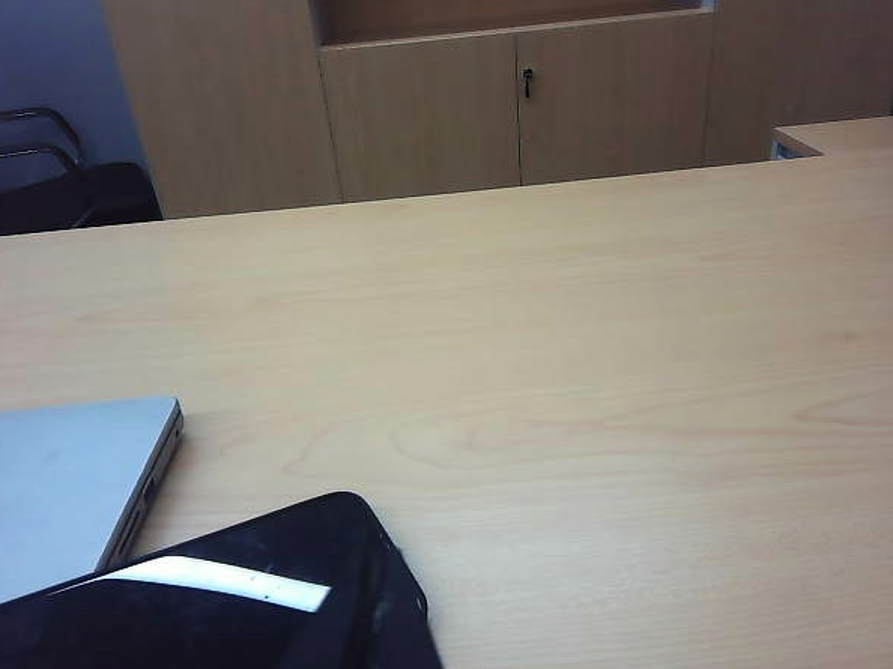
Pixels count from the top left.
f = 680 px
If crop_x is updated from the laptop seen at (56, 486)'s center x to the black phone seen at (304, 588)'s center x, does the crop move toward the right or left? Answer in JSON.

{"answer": "right"}

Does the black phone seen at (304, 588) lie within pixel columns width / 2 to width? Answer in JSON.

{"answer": "no"}

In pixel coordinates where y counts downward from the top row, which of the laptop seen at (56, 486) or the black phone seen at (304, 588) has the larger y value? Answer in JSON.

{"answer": "the black phone"}

